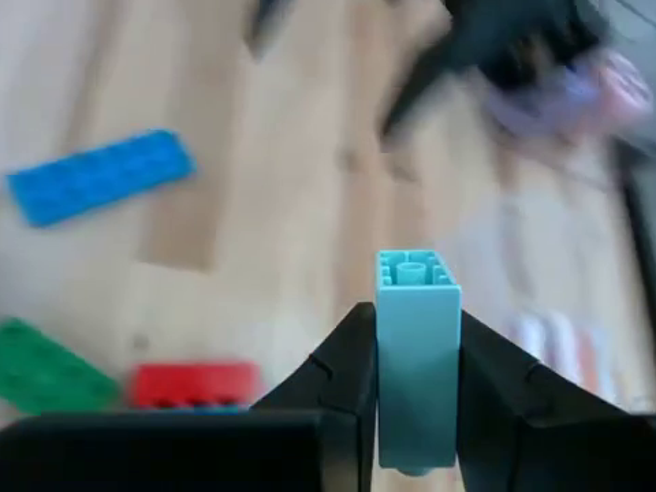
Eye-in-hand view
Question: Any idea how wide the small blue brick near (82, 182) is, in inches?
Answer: My estimate is 1.3 inches.

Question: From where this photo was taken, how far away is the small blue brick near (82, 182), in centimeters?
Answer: I'd say 25.8 centimeters.

